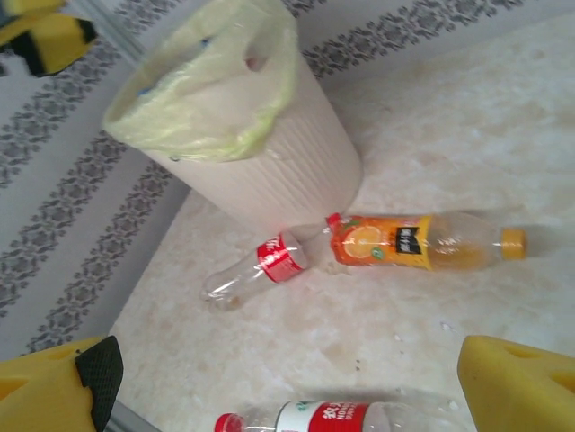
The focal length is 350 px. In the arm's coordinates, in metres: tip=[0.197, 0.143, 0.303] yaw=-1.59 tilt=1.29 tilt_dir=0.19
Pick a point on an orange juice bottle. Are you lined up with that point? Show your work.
Orange juice bottle: pixel (454, 240)
Spot straight below the gripper: below the picture
Error right in the picture ≈ 0.037 m
Error up in the picture ≈ 0.194 m
Picture right, in the arm's axes = (cos(yaw), sin(yaw)) = (cos(-1.59), sin(-1.59)) = (-0.019, -1.000)
Picture up, in the arm's axes = (-sin(yaw), cos(yaw)) = (1.000, -0.019)
Move = error right · picture right + error up · picture up = 0.037 · (-0.019, -1.000) + 0.194 · (1.000, -0.019) = (0.193, -0.041) m
Goal = tip + move = (0.197, 0.143) + (0.193, -0.041) = (0.390, 0.102) m
Length of the move = √(0.193² + (-0.041)²) = 0.197 m
Lined up (within 0.02 m)? 0.197 ≥ 0.02, so no
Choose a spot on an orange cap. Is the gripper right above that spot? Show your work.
Orange cap: pixel (514, 238)
Spot straight below the gripper: below the picture
Error right in the picture ≈ 0.086 m
Error up in the picture ≈ 0.174 m
Picture right, in the arm's axes = (cos(yaw), sin(yaw)) = (cos(-1.59), sin(-1.59)) = (-0.019, -1.000)
Picture up, in the arm's axes = (-sin(yaw), cos(yaw)) = (1.000, -0.019)
Move = error right · picture right + error up · picture up = 0.086 · (-0.019, -1.000) + 0.174 · (1.000, -0.019) = (0.172, -0.089) m
Goal = tip + move = (0.197, 0.143) + (0.172, -0.089) = (0.369, 0.054) m
Length of the move = √(0.172² + (-0.089)²) = 0.194 m
Lined up (within 0.02 m)? 0.194 ≥ 0.02, so no
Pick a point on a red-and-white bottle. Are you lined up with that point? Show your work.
Red-and-white bottle: pixel (298, 416)
Spot straight below the gripper: below the picture
Error right in the picture ≈ -0.147 m
Error up in the picture ≈ 0.059 m
Picture right, in the arm's axes = (cos(yaw), sin(yaw)) = (cos(-1.59), sin(-1.59)) = (-0.019, -1.000)
Picture up, in the arm's axes = (-sin(yaw), cos(yaw)) = (1.000, -0.019)
Move = error right · picture right + error up · picture up = -0.147 · (-0.019, -1.000) + 0.059 · (1.000, -0.019) = (0.062, 0.146) m
Goal = tip + move = (0.197, 0.143) + (0.062, 0.146) = (0.259, 0.289) m
Length of the move = √(0.062² + 0.146²) = 0.159 m
Lined up (within 0.02 m)? 0.159 ≥ 0.02, so no
